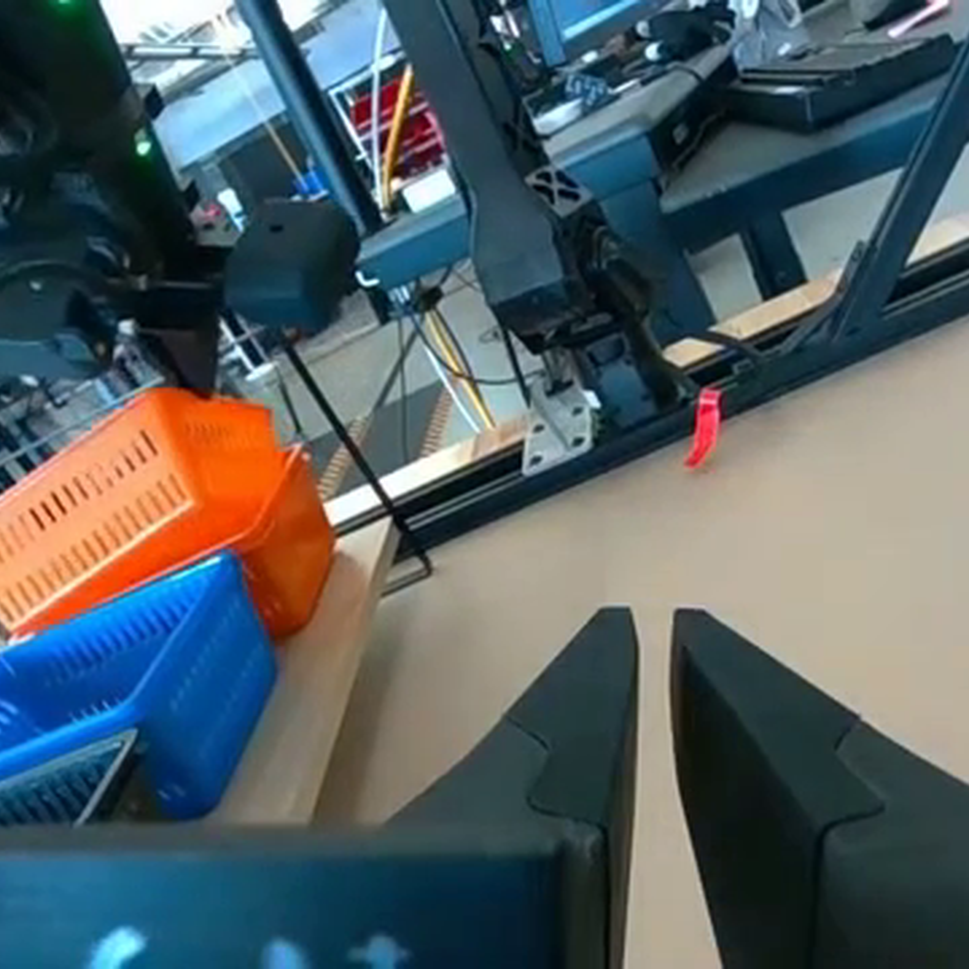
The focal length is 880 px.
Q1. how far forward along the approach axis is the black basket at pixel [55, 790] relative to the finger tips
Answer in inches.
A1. 5.5in

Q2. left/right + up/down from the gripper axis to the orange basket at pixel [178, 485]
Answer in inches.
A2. 7.7in left, then 3.1in down

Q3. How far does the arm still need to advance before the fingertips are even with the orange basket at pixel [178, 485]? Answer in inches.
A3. 11.2in

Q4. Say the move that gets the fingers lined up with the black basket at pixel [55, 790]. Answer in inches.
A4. 7.2in left, then 5.4in down

